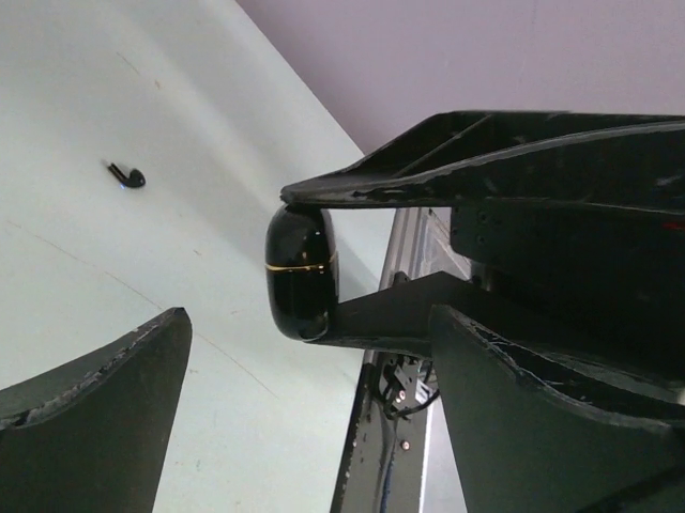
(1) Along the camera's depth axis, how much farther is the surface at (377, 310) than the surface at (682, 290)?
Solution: 0.041 meters
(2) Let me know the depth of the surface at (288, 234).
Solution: 0.142 meters
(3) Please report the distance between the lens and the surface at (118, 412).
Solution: 0.093 meters
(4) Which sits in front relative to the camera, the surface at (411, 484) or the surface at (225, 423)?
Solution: The surface at (225, 423)
